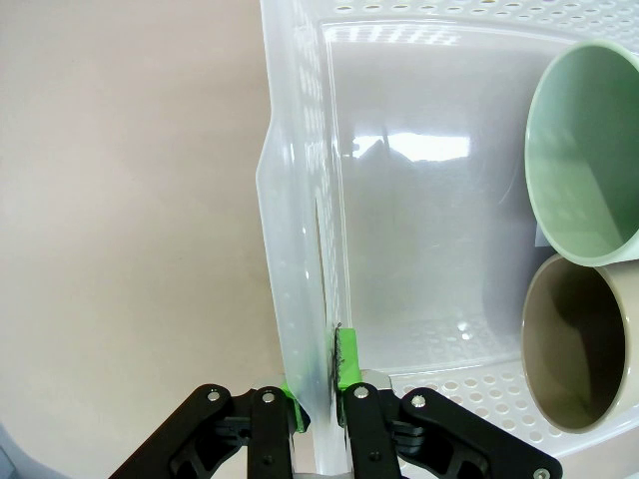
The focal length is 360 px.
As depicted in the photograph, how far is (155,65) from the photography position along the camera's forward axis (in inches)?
6.44

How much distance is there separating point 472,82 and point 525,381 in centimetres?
17.3

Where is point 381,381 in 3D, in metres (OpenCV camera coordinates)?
(0.021, 0.046, 0.115)

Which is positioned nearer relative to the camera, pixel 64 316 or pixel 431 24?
pixel 431 24

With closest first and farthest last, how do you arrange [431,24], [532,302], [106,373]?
[431,24], [532,302], [106,373]

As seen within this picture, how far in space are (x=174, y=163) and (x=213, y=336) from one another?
0.107m

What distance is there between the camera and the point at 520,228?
170 mm

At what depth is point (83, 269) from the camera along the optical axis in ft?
0.687

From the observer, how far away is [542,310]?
0.174 meters

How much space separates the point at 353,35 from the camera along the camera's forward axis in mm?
145

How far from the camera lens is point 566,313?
0.561 ft

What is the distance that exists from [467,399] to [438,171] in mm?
132

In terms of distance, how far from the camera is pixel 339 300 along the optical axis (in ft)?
0.621

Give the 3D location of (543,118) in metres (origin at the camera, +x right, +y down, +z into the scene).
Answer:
(0.103, -0.058, 0.136)

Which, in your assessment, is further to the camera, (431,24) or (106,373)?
(106,373)

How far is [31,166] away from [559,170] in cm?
31.7

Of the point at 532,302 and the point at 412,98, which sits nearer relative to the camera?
the point at 412,98

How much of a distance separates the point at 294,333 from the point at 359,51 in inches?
4.92

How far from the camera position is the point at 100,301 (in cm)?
21.6

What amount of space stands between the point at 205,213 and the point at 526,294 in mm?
182

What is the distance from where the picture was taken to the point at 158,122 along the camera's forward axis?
0.570ft

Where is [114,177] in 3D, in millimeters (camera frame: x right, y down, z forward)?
(-119, -39, 186)

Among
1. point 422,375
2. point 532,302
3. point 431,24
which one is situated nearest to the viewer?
point 431,24
